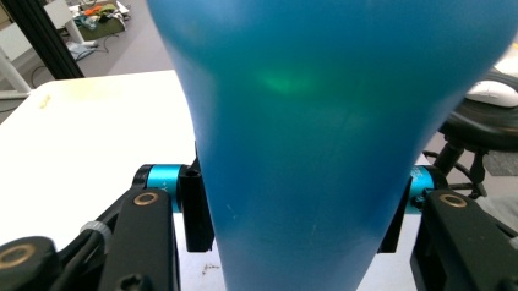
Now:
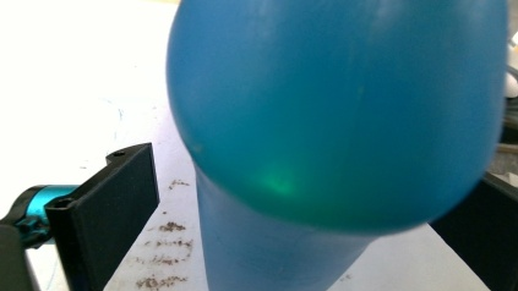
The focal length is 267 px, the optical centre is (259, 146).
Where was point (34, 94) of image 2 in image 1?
[81, 203]
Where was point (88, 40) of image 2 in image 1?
[117, 144]
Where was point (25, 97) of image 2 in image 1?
[74, 207]
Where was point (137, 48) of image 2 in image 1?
[158, 143]
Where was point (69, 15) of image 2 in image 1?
[99, 123]
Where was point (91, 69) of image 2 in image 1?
[123, 170]
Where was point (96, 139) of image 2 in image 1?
hidden
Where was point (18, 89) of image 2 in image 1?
[68, 201]
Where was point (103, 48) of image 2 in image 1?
[130, 148]
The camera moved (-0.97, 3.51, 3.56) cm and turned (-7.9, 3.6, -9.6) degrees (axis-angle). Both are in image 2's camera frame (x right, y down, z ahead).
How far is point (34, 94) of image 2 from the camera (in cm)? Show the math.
Match in image 1: (81, 203)
Lens distortion: small
Corrected for the turn = (81, 203) rotated by (7.9, -3.6, 9.6) degrees = (54, 135)
Shift in y = 135 − 94 = 41 px
Pixels from centre = 135 − 146 = -11 px
Depth = (focal length × move down − pixels from centre × move ahead) / shift = (267 × 3.51 − (-11) × 3.56) / 41 = (937.17 − (-39.16)) / 41 = 976.33 / 41 = 23.8 cm
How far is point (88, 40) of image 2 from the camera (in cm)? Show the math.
Match in image 1: (117, 144)
Lens distortion: small
Corrected for the turn = (117, 144) rotated by (7.9, -3.6, 9.6) degrees = (98, 80)
Shift in y = 80 − 40 = 40 px
Pixels from centre = 80 − 146 = -66 px
Depth = (focal length × move down − pixels from centre × move ahead) / shift = (267 × 3.51 − (-66) × 3.56) / 40 = (937.17 − (-234.96)) / 40 = 1172.13 / 40 = 29.3 cm
